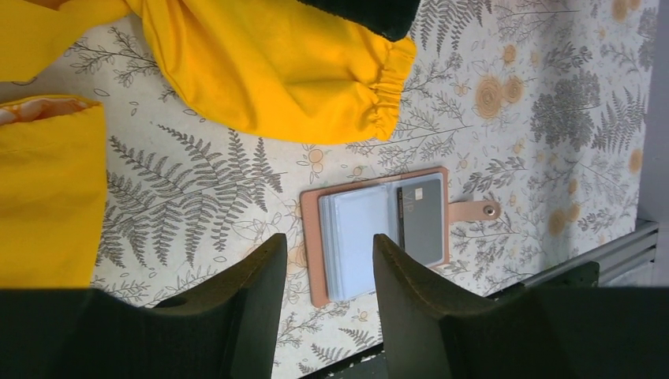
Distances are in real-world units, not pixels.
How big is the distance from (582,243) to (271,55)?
52.3cm

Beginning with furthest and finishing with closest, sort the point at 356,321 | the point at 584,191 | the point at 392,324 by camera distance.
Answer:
the point at 584,191
the point at 356,321
the point at 392,324

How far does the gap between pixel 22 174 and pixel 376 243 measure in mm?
195

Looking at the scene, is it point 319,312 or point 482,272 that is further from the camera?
point 482,272

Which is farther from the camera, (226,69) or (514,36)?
(514,36)

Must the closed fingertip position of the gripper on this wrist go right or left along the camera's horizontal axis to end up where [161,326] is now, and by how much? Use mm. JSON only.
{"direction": "left", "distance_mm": 21}

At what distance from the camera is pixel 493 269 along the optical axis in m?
0.41

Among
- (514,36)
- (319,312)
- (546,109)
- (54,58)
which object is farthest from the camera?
(546,109)

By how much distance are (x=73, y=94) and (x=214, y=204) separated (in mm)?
107

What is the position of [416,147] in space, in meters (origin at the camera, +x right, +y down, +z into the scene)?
(0.078, -0.044, 0.329)

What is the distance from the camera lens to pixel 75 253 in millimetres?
202

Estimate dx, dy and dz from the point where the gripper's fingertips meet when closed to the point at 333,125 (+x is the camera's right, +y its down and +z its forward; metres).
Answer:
(0.000, -0.070, 0.106)

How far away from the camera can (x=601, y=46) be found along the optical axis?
0.45 m

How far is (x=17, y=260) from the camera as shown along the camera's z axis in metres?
0.19

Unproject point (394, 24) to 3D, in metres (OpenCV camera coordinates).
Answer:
(0.036, -0.105, 0.210)

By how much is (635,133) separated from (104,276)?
2.327 ft

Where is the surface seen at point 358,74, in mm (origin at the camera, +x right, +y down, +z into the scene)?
(18, -96, 276)

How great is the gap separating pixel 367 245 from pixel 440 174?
107 millimetres

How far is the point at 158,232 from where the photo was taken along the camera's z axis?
0.23 meters

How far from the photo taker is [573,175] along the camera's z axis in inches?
18.30

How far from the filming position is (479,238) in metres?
0.39

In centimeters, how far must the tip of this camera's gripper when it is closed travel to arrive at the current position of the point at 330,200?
13.0

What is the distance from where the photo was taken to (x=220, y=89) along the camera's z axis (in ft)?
0.72

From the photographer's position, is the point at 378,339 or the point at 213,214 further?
the point at 378,339

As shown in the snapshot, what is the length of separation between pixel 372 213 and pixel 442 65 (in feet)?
0.53

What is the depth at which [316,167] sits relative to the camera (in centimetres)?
28.3

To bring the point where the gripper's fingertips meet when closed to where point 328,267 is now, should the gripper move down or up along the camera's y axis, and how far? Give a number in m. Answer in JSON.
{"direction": "down", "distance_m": 0.045}
